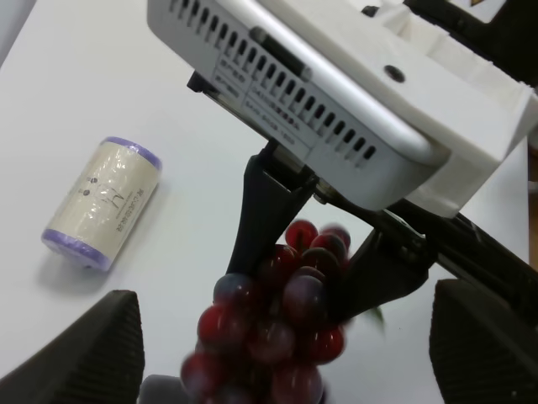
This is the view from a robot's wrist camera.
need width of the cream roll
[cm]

6.4 centimetres.

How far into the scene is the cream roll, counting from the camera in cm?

46.2 centimetres.

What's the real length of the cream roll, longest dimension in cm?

11.7 centimetres.

